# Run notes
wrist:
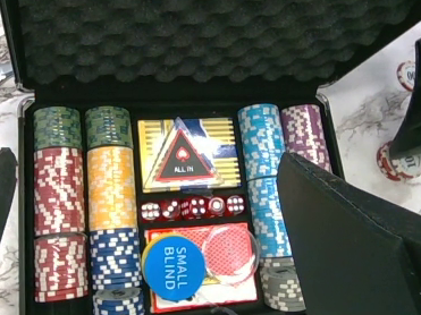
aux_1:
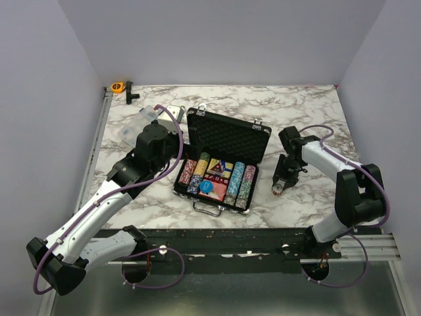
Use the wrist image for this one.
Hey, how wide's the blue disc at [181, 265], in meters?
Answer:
0.051 meters.
